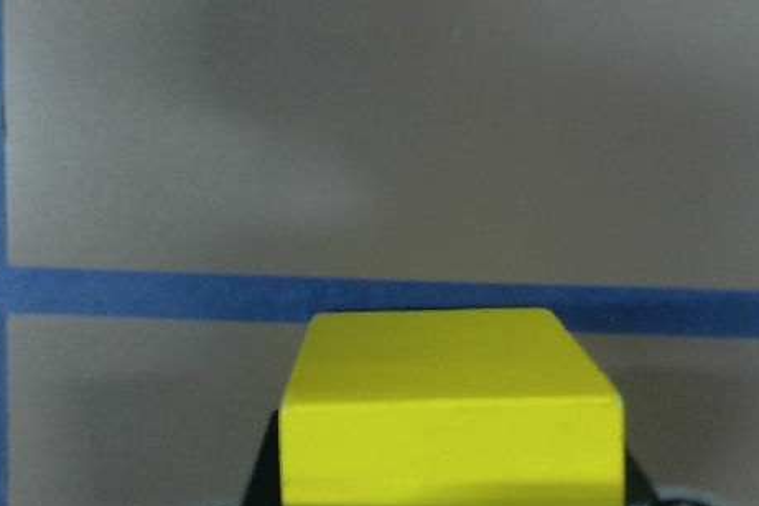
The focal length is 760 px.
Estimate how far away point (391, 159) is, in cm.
16.1
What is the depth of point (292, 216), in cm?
16.3
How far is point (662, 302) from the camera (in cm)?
16.1
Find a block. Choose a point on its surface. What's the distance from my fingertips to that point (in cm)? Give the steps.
Where the fingertips would meet: pixel (434, 448), depth ≈ 16.0 cm
Block: pixel (453, 439), depth ≈ 11.1 cm
Forward = object depth - fingertip depth = 11.1 - 16.0 = -4.9 cm
Right of the fingertips ≈ -0.1 cm
Down from the fingertips ≈ -1.9 cm
Distance = √(forward² + right² + down²) = √((-4.9)² + (-0.1)² + (-1.9)²) = 5.3 cm
